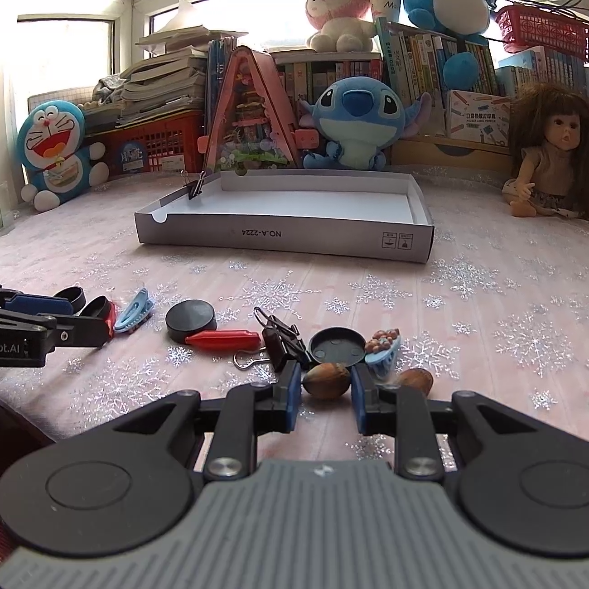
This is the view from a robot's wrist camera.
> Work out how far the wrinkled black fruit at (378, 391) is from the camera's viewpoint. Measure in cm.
No wrinkled black fruit in view, so I can't say.
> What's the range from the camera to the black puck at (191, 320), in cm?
20.0 cm from the camera.
